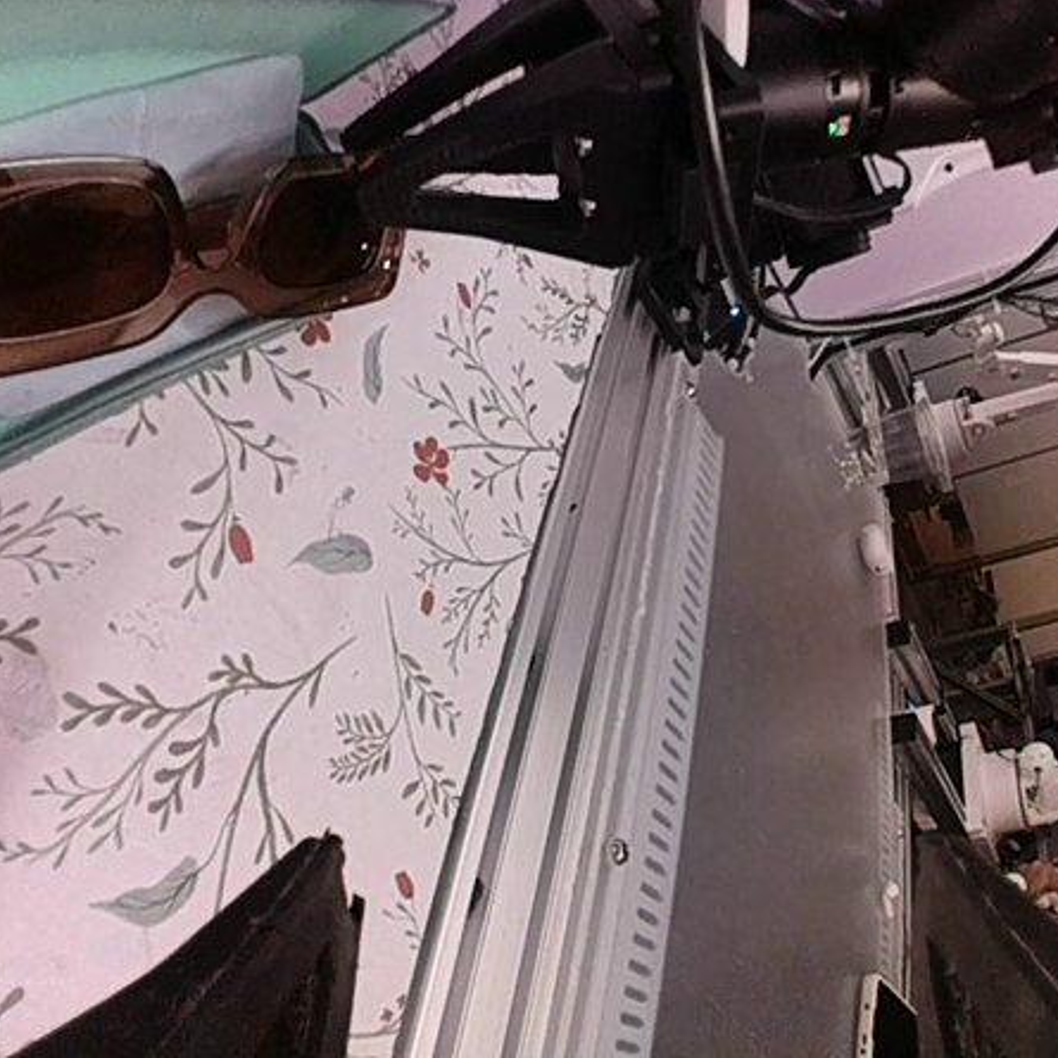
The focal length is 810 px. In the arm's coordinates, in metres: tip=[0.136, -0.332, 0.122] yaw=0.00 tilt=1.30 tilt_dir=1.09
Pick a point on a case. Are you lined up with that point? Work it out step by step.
Case: pixel (10, 17)
Spot straight below the gripper: (170, 866)
Offset right in the image ≈ -0.116 m
Offset up in the image ≈ 0.116 m
Image right, in the arm's axes = (cos(yaw), sin(yaw)) = (cos(0.00), sin(0.00)) = (1.000, 0.000)
Image up, in the arm's axes = (-sin(yaw), cos(yaw)) = (0.000, 1.000)
Move = offset right × image right + offset up × image up = -0.116 × (1.000, 0.000) + 0.116 × (0.000, 1.000) = (-0.116, 0.116) m
Target = tip + move = (0.136, -0.332) + (-0.116, 0.116) = (0.020, -0.216) m
Length of the move = √((-0.116)² + 0.116²) = 0.164 m
Lined up (within 0.02 m)? 0.164 ≥ 0.02, so no
